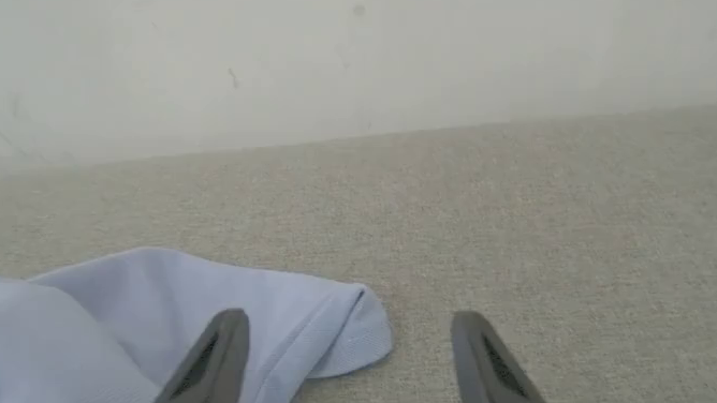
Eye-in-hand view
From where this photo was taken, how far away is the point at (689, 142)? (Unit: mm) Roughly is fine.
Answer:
324 mm.
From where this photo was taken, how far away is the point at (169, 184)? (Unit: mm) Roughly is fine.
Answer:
360 mm.
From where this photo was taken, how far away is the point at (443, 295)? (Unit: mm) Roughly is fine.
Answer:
239 mm.
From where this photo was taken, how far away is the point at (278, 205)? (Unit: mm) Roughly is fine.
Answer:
320 mm.
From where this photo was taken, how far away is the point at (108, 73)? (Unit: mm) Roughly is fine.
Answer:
485 mm.
